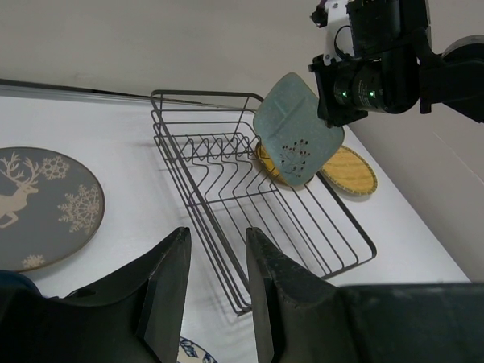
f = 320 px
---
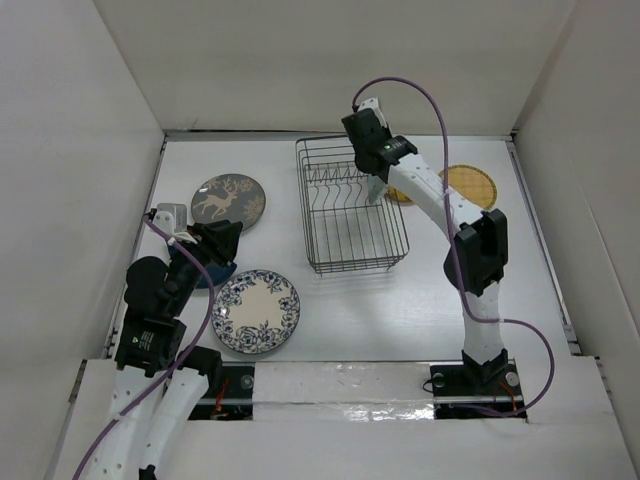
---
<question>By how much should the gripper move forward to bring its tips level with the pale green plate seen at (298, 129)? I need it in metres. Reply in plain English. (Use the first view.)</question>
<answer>Along the tool axis, the pale green plate seen at (298, 129) sits beyond the tool tip by 0.335m.</answer>
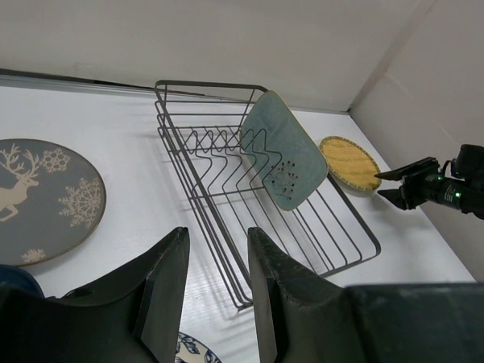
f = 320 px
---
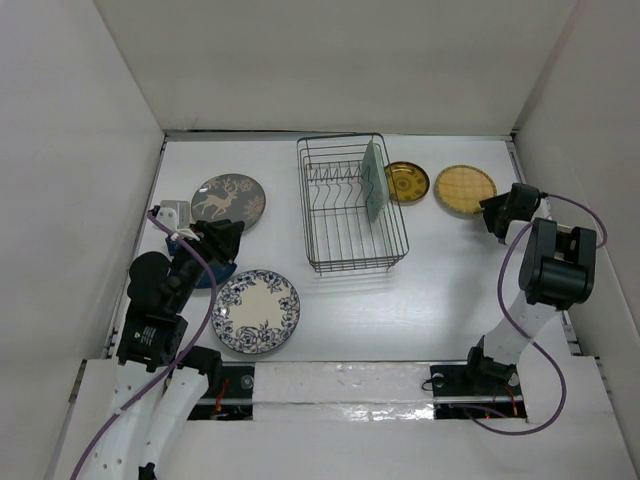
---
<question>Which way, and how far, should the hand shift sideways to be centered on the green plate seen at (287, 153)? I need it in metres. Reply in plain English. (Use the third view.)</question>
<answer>Taken left-right from the claw, the green plate seen at (287, 153) is located 0.110m right.</answer>
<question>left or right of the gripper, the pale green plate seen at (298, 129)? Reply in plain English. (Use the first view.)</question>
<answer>The lateral correction needed for the pale green plate seen at (298, 129) is to the right.</answer>
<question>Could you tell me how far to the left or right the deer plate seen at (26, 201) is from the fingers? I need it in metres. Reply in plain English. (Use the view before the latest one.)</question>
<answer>Compared with the fingertips, the deer plate seen at (26, 201) sits off to the side by 0.272m left.</answer>
